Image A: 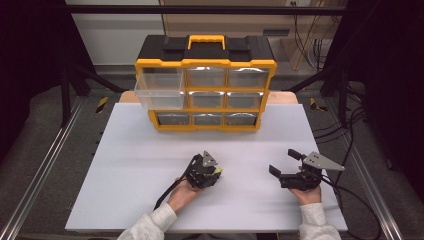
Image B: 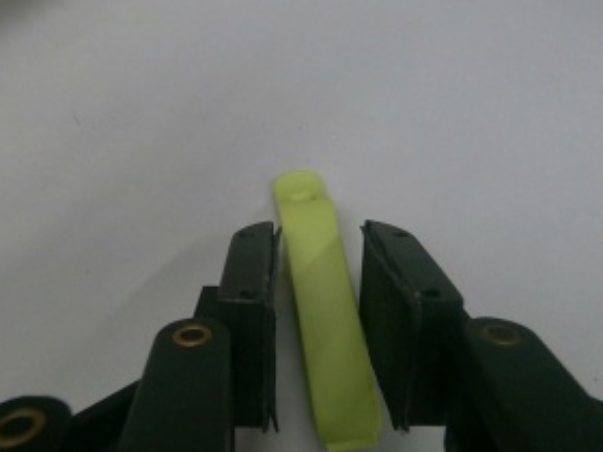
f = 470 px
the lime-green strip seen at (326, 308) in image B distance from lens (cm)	8.7
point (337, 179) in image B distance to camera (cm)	12.5
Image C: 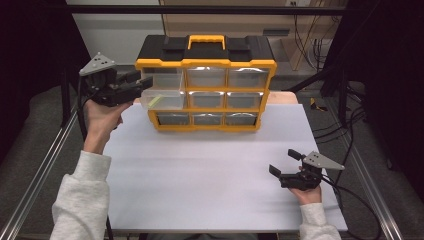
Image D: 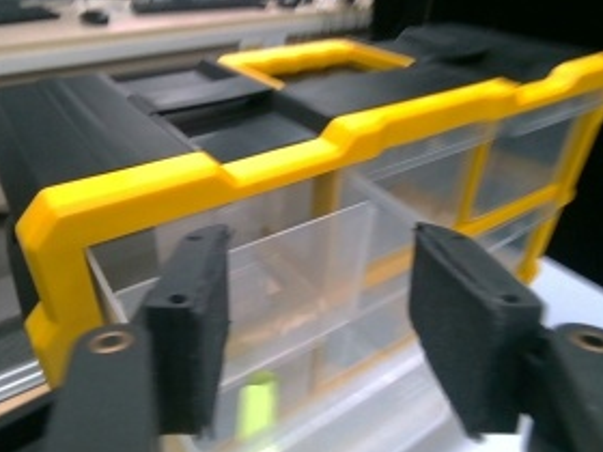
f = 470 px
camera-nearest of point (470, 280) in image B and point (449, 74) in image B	point (470, 280) in image B
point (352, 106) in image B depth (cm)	13.6
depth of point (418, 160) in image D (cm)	24.7
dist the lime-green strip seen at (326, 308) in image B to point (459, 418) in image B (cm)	2.9
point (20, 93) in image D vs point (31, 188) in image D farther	point (20, 93) in image D
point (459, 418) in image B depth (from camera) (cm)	6.8
